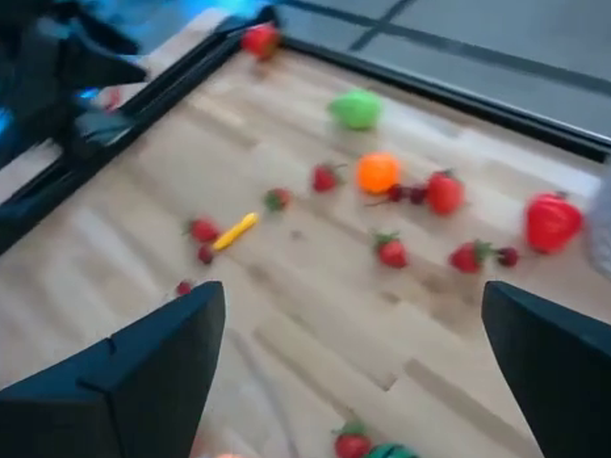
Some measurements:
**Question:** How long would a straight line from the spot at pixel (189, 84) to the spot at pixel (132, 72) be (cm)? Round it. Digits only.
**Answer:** 39

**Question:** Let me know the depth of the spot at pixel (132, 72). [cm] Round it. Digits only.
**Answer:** 40

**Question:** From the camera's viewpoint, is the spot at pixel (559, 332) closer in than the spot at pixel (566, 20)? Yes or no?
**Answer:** Yes.

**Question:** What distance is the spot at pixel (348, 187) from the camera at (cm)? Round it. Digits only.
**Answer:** 56

